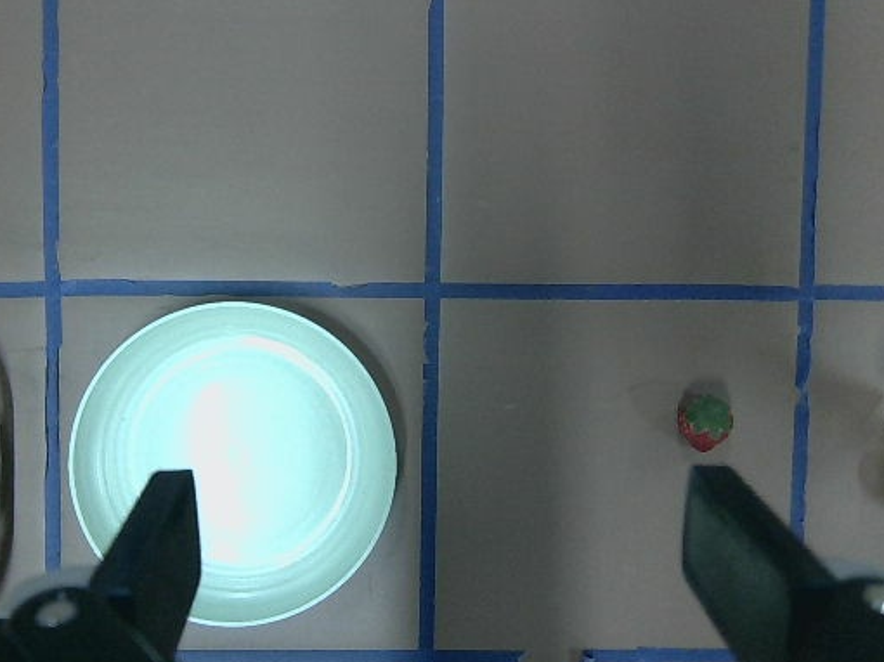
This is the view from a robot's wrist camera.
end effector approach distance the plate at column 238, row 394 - 332 millimeters.
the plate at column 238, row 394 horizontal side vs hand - Left.
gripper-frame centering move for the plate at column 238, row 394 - Left: 108 millimeters / down: 93 millimeters.
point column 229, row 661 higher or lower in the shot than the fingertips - Lower.
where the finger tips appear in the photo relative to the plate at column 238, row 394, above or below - Below.
